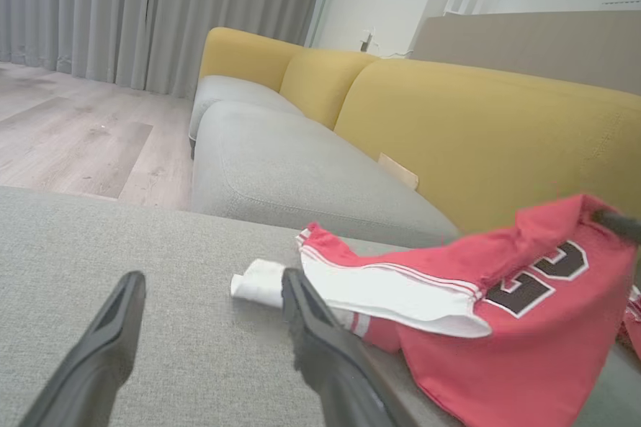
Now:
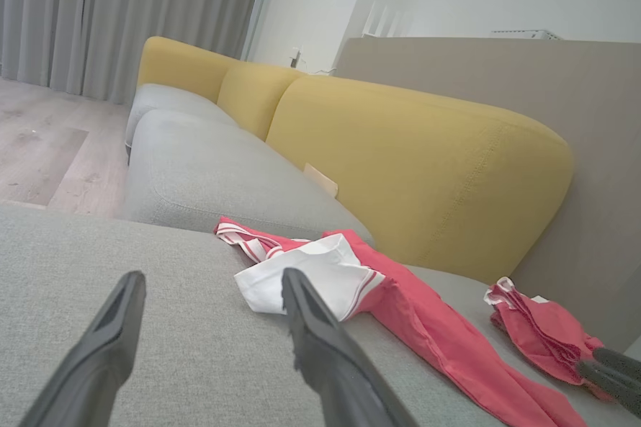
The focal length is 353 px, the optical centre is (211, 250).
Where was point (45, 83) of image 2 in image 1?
[112, 80]
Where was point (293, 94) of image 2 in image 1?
[365, 80]
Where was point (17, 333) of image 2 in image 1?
hidden
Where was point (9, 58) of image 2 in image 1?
[78, 57]
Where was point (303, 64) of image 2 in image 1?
[375, 47]
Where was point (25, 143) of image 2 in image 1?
[95, 138]
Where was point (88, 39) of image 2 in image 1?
[151, 34]
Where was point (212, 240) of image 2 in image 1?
[296, 235]
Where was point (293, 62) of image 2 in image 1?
[363, 45]
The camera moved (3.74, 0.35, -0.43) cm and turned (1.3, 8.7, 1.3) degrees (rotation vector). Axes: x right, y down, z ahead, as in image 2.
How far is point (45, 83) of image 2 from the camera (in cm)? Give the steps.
Same point in image 1: (112, 80)
Lens distortion: small
Without the rotation = (112, 80) rotated by (-1.3, -8.7, -1.3) degrees = (49, 83)
Parallax in x = 49 - 45 = 4 px, too small to triangulate
Depth by eye ≈ 328.7 cm
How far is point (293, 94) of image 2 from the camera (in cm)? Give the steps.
Same point in image 1: (365, 80)
Lens distortion: small
Without the rotation = (365, 80) rotated by (-1.3, -8.7, -1.3) degrees = (300, 95)
Parallax in x = 300 - 293 = 7 px, too small to triangulate
Depth by eye ≈ 151.0 cm
